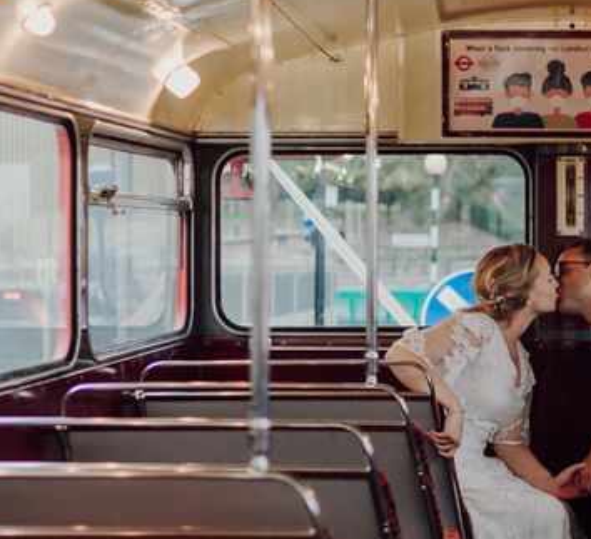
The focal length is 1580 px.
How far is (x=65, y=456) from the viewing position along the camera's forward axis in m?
4.68

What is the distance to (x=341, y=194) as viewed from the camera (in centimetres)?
738

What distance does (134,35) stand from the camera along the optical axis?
5.97 metres

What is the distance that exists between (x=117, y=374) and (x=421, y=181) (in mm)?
1812

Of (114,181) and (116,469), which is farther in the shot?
(114,181)

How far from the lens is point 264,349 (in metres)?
3.61

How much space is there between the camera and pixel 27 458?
498cm

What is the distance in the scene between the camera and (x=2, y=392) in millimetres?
5076

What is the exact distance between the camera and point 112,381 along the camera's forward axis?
633cm

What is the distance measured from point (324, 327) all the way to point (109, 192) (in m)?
1.49

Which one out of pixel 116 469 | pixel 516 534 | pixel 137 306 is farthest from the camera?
pixel 137 306

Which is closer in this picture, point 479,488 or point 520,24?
point 479,488

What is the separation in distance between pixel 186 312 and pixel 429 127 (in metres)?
1.43

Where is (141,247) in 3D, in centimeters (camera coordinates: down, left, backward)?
(-9, 67, -693)

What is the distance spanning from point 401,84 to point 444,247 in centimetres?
78

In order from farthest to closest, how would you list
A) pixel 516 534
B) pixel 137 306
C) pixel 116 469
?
1. pixel 137 306
2. pixel 516 534
3. pixel 116 469

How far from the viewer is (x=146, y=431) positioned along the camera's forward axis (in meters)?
4.43

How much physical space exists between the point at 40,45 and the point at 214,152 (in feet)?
7.49

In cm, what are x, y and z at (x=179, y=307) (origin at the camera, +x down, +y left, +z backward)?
(18, 54, -742)

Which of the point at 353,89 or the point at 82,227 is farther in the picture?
the point at 353,89

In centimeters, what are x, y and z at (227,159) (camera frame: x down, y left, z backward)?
(-51, 32, -748)

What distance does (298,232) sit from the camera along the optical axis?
7.36 meters

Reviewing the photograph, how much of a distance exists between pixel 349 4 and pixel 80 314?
1642mm
